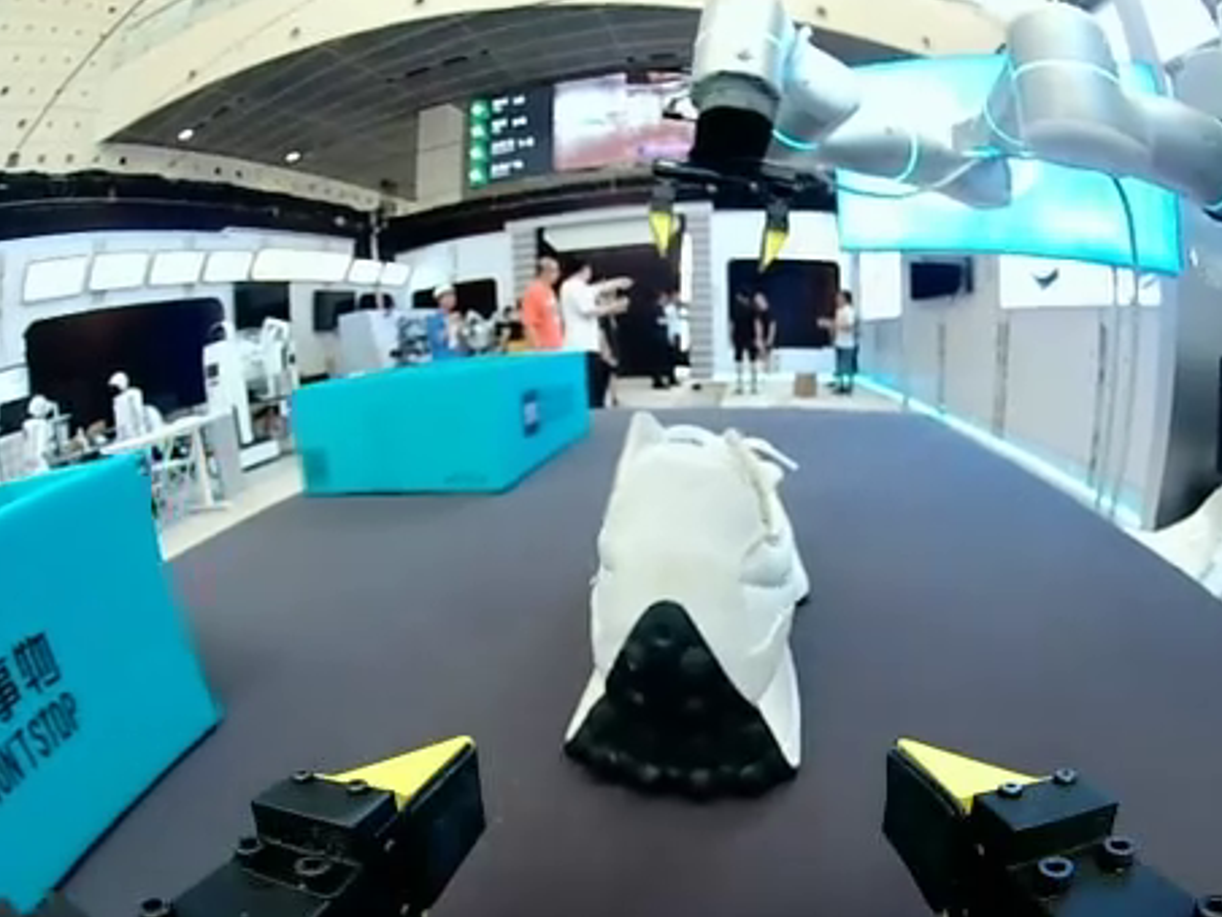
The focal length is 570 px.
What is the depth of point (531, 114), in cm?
486.3
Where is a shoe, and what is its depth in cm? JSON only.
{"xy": [688, 710], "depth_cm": 18.0}
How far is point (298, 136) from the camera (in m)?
4.304
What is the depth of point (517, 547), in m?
0.439
